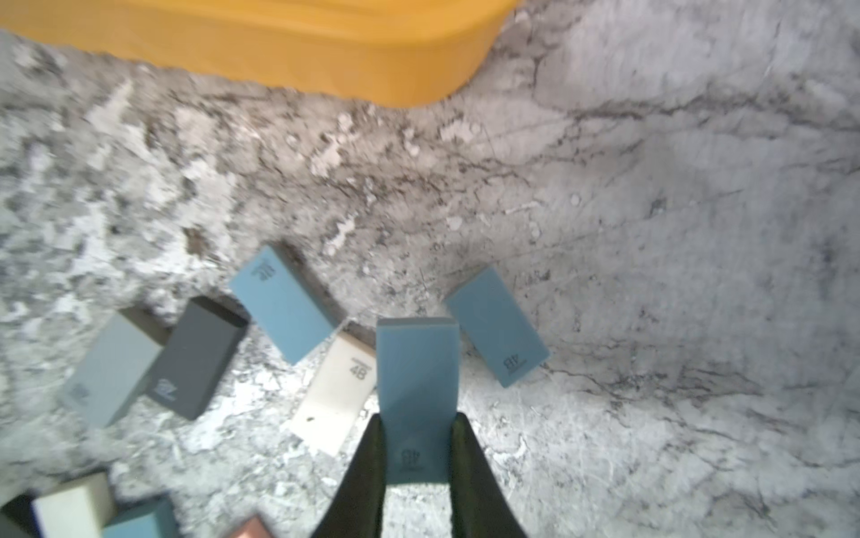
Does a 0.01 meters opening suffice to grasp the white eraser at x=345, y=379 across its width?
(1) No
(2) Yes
1
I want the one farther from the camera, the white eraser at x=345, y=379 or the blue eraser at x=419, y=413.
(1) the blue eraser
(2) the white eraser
2
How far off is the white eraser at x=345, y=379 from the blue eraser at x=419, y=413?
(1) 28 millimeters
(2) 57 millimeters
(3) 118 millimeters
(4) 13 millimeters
2
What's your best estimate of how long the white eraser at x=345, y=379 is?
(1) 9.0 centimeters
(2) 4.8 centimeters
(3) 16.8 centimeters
2
